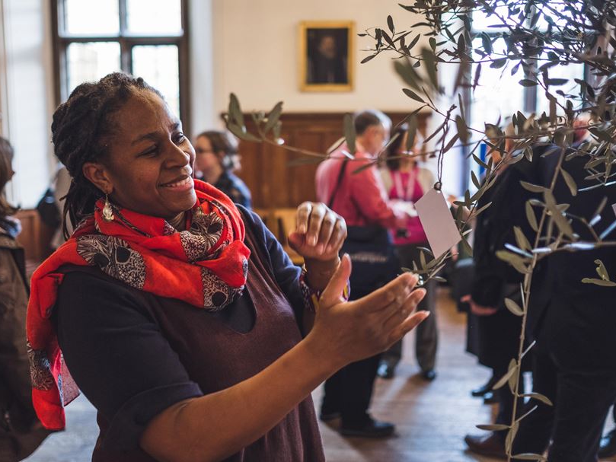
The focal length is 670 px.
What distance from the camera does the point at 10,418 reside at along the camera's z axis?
220 cm

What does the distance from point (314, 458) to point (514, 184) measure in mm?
1586

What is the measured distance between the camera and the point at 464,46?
90cm

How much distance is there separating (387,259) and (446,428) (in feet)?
3.21

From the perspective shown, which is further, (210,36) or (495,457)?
(210,36)

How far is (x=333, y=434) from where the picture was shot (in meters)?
3.46

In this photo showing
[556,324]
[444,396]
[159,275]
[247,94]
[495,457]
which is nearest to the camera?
[159,275]

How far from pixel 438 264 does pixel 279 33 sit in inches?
249

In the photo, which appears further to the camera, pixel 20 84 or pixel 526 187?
pixel 20 84

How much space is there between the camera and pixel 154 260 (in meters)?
1.15

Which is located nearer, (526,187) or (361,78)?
(526,187)

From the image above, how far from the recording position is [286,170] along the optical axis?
7067 mm

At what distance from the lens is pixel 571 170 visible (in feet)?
6.38

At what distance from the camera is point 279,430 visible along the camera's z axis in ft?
4.01

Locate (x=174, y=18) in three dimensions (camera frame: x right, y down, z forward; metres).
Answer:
(-1.50, -2.38, 7.51)

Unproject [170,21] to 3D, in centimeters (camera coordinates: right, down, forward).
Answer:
(-155, -235, 751)

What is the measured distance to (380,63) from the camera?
22.7 feet

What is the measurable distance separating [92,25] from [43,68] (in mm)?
723

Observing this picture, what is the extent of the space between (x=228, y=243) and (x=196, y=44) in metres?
6.55

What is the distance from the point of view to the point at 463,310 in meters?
3.79

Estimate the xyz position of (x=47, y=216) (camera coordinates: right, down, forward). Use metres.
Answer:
(-1.53, -0.09, 3.92)

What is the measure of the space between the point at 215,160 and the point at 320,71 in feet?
11.7

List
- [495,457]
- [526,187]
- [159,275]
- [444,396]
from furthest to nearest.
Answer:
[444,396], [495,457], [159,275], [526,187]
